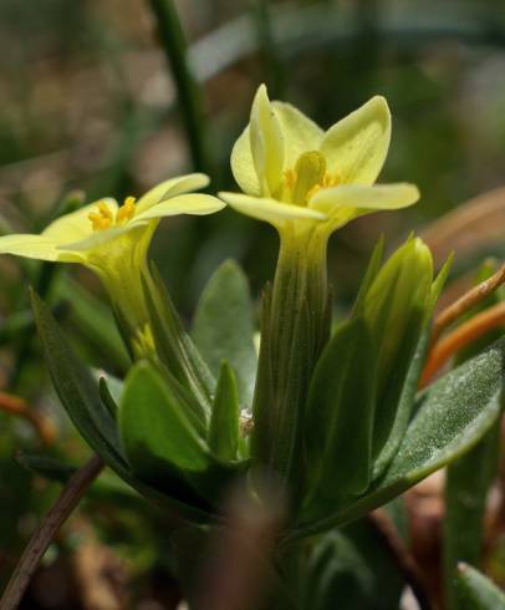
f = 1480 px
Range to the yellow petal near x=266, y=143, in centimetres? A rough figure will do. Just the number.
10
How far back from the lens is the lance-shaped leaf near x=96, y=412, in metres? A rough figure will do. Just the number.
0.10
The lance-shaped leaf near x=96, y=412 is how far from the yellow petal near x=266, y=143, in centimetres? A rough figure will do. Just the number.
2
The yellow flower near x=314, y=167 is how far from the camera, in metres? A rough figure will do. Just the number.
0.10
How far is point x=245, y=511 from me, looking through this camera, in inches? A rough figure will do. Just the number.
4
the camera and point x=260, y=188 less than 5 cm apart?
no
